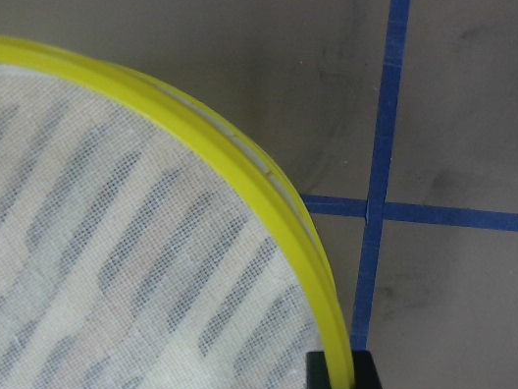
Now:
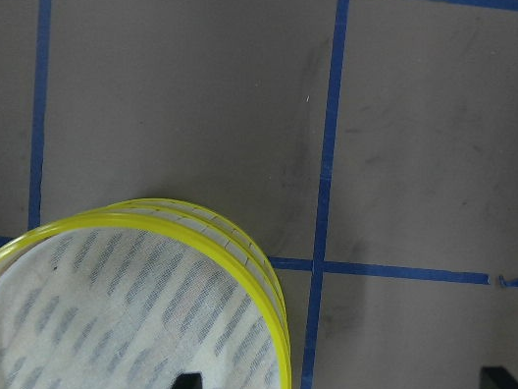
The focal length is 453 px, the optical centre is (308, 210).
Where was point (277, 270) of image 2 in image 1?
[312, 215]
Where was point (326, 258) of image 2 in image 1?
[388, 198]
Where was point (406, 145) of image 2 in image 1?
out of view
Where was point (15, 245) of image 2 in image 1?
out of view
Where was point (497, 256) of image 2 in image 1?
out of view
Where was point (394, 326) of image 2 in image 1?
[492, 305]
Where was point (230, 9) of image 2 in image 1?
out of view
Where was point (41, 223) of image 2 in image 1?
out of view
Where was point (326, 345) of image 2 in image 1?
[384, 331]
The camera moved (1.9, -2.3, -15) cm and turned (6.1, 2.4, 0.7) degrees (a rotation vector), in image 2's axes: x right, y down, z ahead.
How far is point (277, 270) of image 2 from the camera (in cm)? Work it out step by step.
Same point in image 1: (312, 215)
Lens distortion: small
Corrected for the turn = (312, 215) rotated by (-6.1, -2.4, -0.7) degrees = (293, 264)
Parallax in x = 293 - 277 = 16 px
Pixels from centre = 293 - 308 = -15 px
Depth = (focal length * move right - pixels from centre * move ahead) / parallax = (453 * 1.9 - (-15) * (-15)) / 16 = (860.7 - 225) / 16 = 635.7 / 16 = 39.7 cm
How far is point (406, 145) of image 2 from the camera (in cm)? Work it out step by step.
Same point in image 1: out of view, so can't triangulate
Estimated depth ~ 39.6 cm
